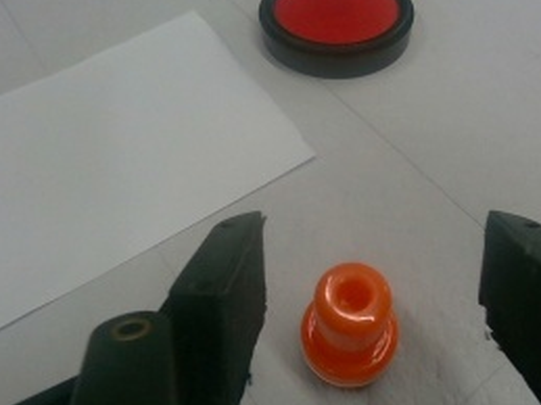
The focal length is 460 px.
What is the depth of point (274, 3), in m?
0.204
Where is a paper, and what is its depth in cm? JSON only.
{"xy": [59, 176], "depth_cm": 16.6}
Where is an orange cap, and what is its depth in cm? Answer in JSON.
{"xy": [347, 326], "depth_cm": 10.0}
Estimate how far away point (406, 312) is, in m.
0.139
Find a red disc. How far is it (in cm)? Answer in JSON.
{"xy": [335, 7], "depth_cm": 20.3}
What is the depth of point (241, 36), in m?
0.211
